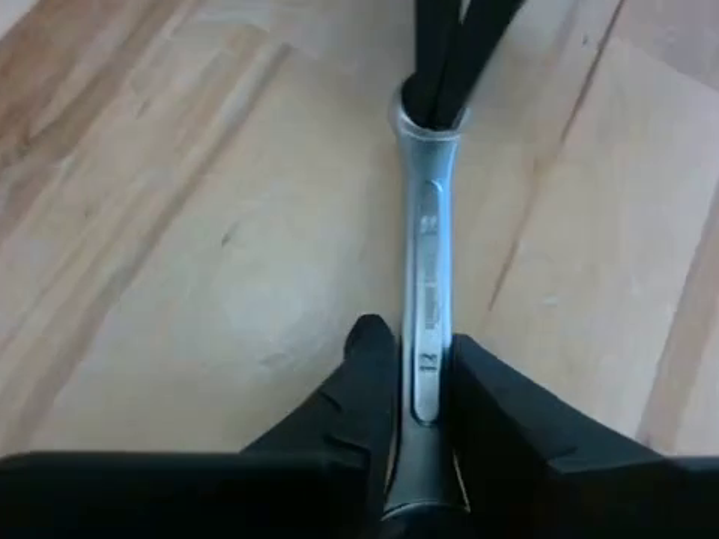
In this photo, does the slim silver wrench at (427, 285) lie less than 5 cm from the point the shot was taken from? no
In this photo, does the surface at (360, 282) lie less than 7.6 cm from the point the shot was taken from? no
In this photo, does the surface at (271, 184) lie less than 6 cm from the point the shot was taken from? no
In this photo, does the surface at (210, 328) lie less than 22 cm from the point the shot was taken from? yes
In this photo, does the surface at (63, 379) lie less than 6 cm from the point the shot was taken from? no
